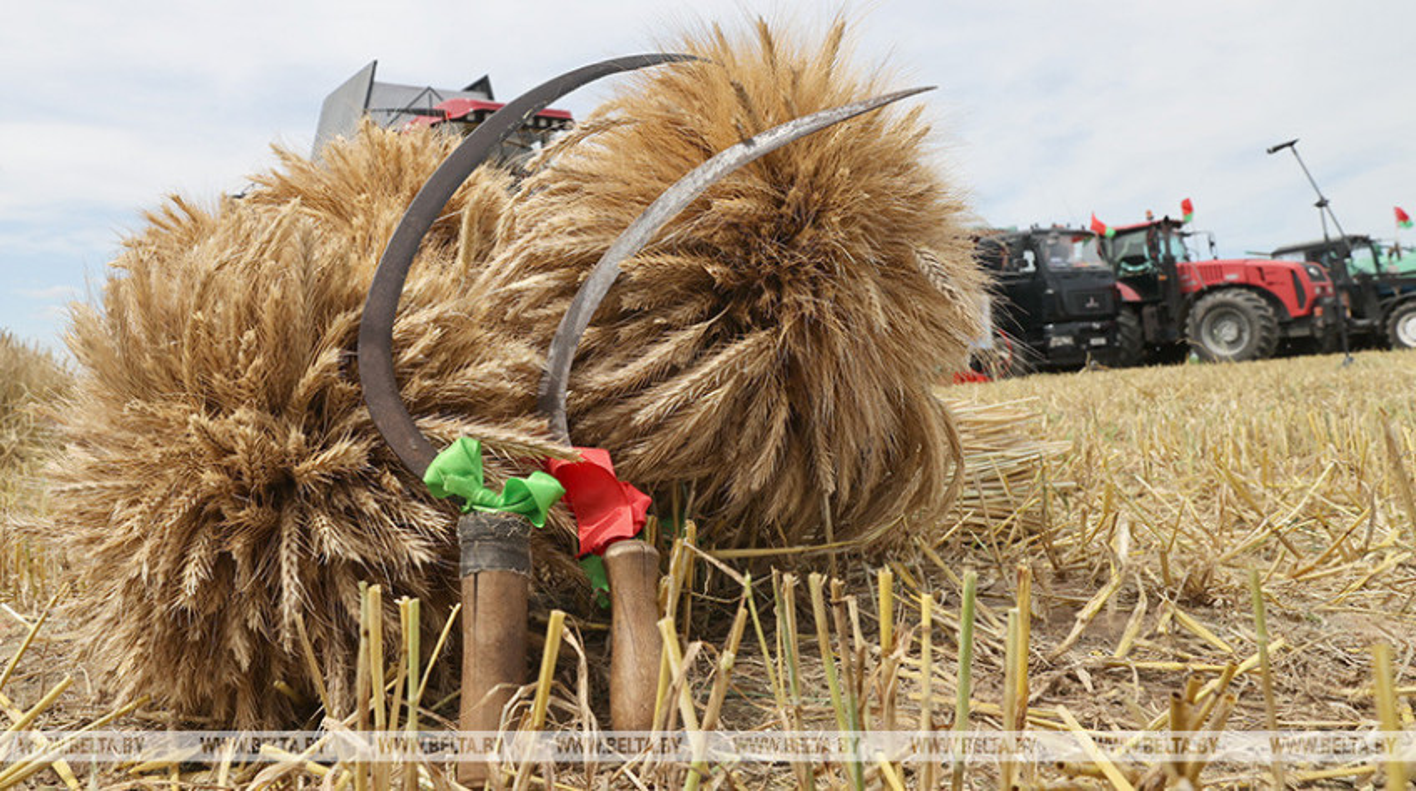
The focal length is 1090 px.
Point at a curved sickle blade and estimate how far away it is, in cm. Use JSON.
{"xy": [413, 237], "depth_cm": 68.3}
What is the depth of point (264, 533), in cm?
66.0
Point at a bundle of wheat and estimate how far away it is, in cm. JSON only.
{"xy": [274, 433], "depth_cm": 65.6}
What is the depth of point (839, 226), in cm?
74.7
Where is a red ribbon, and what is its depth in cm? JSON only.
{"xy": [600, 499], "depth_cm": 68.3}
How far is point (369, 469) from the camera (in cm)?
67.5
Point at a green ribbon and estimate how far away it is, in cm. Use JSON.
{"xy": [481, 498], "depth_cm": 63.1}
